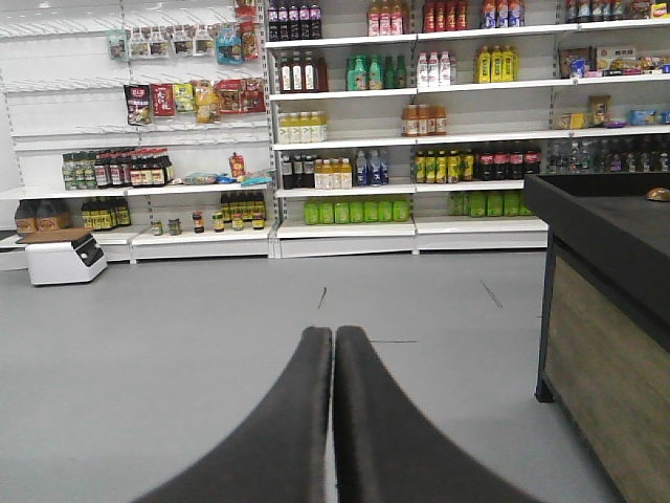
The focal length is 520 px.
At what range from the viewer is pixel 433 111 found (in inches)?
127.21

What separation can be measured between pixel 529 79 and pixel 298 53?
4.759 ft

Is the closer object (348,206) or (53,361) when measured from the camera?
(53,361)

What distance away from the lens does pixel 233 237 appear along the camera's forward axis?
10.803ft

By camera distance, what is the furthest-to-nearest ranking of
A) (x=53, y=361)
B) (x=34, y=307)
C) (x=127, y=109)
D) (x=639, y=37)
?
(x=127, y=109)
(x=639, y=37)
(x=34, y=307)
(x=53, y=361)

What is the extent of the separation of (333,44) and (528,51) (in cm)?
121.4

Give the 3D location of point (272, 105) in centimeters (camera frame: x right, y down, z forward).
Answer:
(-38.8, -85.5, 340.2)

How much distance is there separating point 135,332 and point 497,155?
2297 millimetres

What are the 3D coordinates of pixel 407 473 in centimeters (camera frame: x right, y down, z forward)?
(0.9, 2.9, 6.4)

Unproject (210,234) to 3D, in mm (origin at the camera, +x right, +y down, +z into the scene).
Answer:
(-789, -9, 3383)

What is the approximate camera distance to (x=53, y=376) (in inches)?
79.24

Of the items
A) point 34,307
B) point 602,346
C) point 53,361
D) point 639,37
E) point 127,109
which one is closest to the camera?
point 602,346

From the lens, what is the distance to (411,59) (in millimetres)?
3284

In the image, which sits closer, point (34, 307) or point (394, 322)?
point (394, 322)

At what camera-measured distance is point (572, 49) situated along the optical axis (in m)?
3.160

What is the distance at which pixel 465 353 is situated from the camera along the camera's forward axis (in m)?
2.028

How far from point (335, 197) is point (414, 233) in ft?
1.867

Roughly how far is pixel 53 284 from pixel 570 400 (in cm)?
276.1

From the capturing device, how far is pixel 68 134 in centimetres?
352.1

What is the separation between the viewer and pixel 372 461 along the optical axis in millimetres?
67

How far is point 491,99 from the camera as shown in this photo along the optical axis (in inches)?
130.47

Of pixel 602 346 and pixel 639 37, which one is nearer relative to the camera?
pixel 602 346

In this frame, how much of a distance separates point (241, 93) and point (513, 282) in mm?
2044
